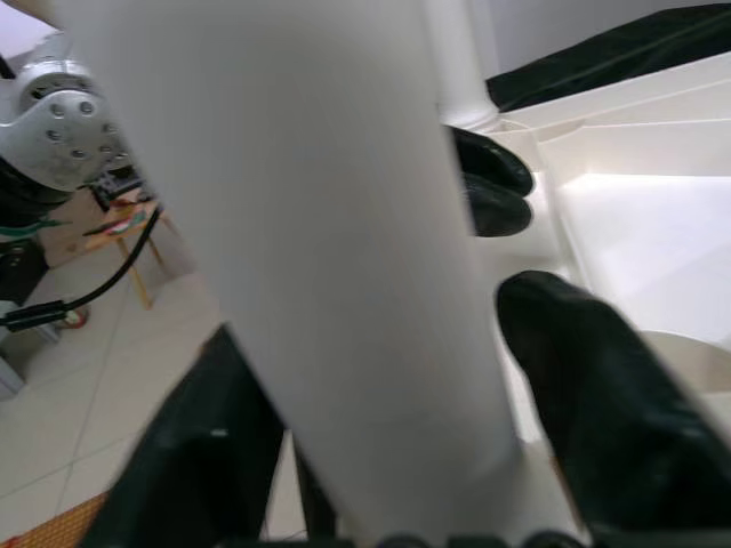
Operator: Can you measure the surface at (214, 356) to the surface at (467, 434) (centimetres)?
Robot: I'd say 3.8 centimetres.
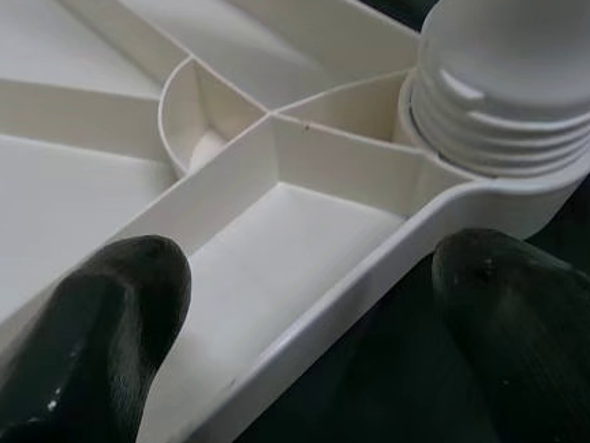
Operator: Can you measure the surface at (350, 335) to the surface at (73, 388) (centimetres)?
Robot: I'd say 11.3 centimetres.
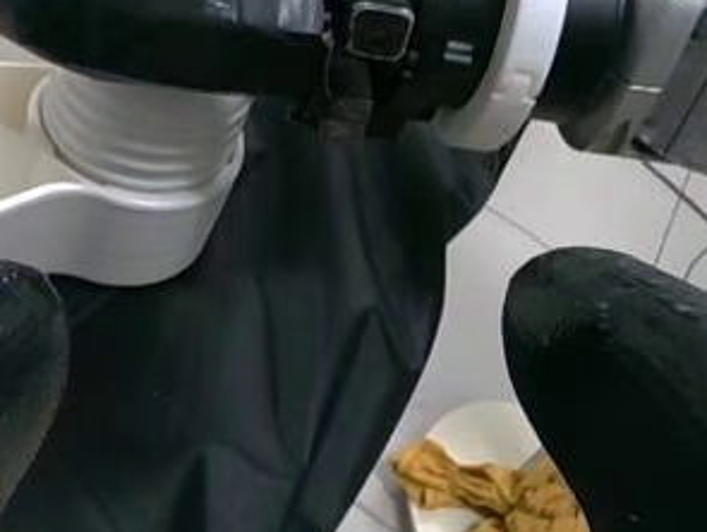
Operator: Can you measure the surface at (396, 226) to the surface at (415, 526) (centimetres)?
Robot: I'd say 72.4 centimetres.
